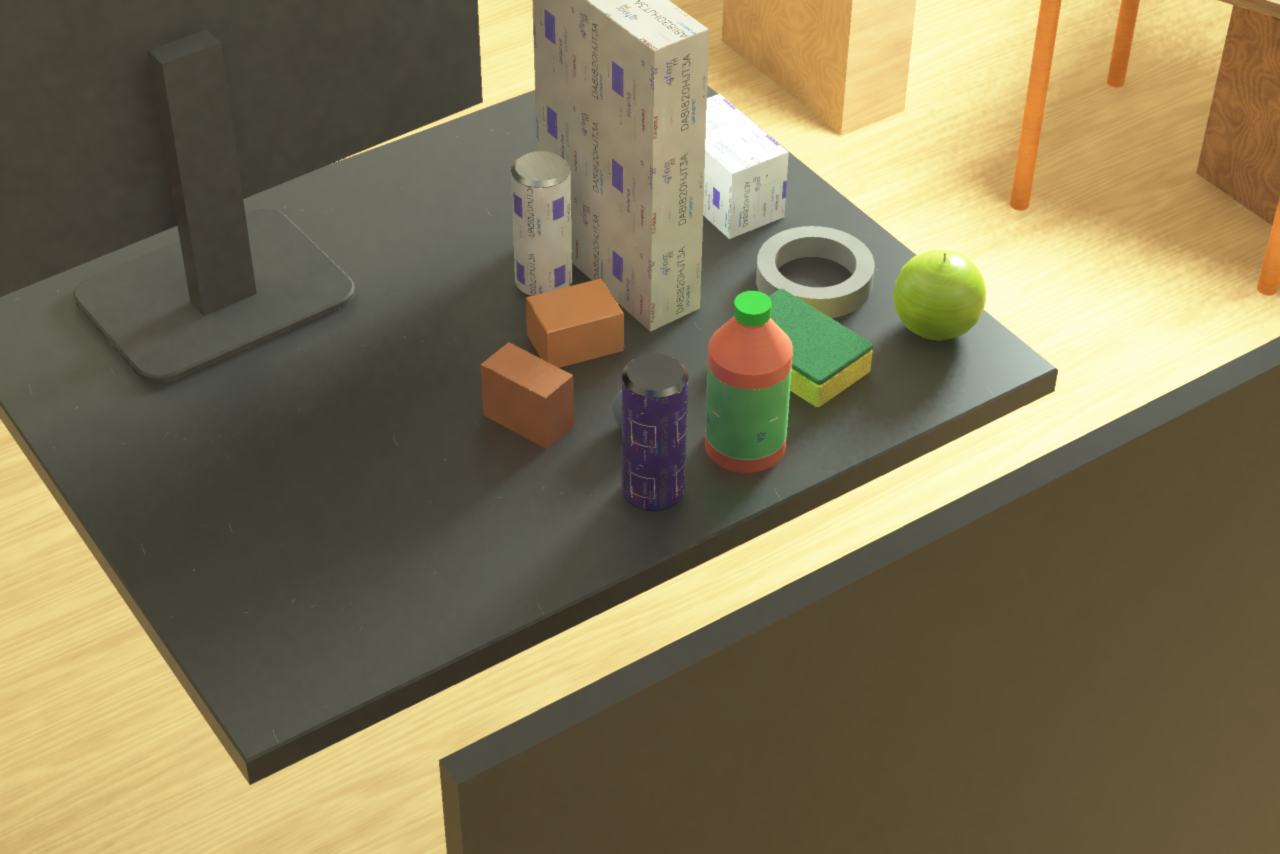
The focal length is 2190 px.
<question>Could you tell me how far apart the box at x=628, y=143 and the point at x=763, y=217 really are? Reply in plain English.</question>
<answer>I get 0.26 m.</answer>
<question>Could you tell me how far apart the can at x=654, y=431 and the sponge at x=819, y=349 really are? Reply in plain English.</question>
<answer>I get 0.24 m.</answer>
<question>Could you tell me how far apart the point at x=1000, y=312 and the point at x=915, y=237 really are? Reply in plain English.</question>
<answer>I get 0.20 m.</answer>
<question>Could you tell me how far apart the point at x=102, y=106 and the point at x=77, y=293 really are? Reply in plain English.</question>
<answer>I get 0.24 m.</answer>
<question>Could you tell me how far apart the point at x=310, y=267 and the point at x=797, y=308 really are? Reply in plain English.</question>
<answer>I get 0.46 m.</answer>
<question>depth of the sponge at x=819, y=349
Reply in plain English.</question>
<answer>The camera is 1.93 m from the sponge at x=819, y=349.</answer>
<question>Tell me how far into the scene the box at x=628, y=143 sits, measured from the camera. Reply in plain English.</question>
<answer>Roughly 1.89 m from the viewpoint.</answer>
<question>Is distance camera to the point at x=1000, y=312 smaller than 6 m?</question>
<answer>yes</answer>
